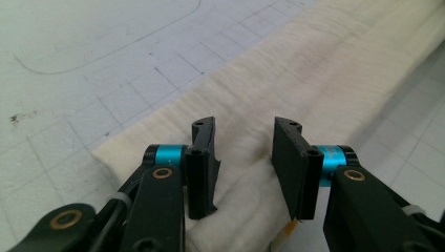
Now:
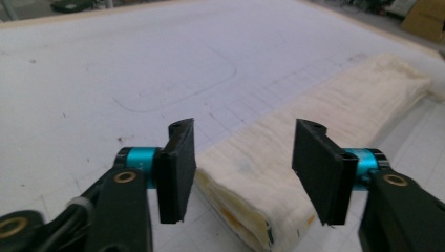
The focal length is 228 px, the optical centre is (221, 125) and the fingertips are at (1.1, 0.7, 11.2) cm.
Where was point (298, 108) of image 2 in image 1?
[278, 49]
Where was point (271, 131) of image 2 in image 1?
[232, 96]
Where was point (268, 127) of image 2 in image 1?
[228, 88]
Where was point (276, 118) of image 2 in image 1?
[243, 68]
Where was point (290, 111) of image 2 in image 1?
[265, 55]
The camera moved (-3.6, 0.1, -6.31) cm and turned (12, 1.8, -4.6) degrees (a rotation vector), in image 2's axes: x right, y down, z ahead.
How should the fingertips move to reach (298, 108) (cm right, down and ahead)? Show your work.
Match in image 1: (278, 49)
Lens distortion: small
Without the rotation = (278, 49) rotated by (-12, -1.8, 4.6) degrees = (272, 104)
Parallax in x = 272 - 298 = -26 px
Pixels from centre = 272 - 221 = 51 px
Depth = (focal length * move right - pixels from centre * move ahead) / parallax = (228 * (-3.6) - 51 * (-6.31)) / (-26) = (-820.8 - (-321.81)) / (-26) = -498.99 / (-26) = 19.2 cm
Right of the camera = (x - centre x) * depth / focal length = (298 - 221) * 19.2 / 228 = 6.5 cm
Down from the camera = (y - centre y) * depth / focal length = (108 - 125) * 19.2 / 228 = -1.4 cm
From the fingertips = (right, down, depth) - fingertips = (6.5, -1.4, 19.2) - (1.1, 0.7, 11.2) = (5.4, -2.1, 8.0) cm
Would the fingertips close on that exact spot? no
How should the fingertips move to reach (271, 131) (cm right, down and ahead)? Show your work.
Match in image 1: (232, 96)
Lens distortion: small
Without the rotation = (232, 96) rotated by (-12, -1.8, 4.6) degrees = (225, 145)
Parallax in x = 225 - 271 = -46 px
Pixels from centre = 225 - 221 = 4 px
Depth = (focal length * move right - pixels from centre * move ahead) / parallax = (228 * (-3.6) - 4 * (-6.31)) / (-46) = (-820.8 - (-25.24)) / (-46) = -795.56 / (-46) = 17.3 cm
Right of the camera = (x - centre x) * depth / focal length = (271 - 221) * 17.3 / 228 = 3.8 cm
Down from the camera = (y - centre y) * depth / focal length = (131 - 125) * 17.3 / 228 = 0.5 cm
From the fingertips = (right, down, depth) - fingertips = (3.8, 0.5, 17.3) - (1.1, 0.7, 11.2) = (2.7, -0.2, 6.1) cm
Would the fingertips close on that exact spot? no
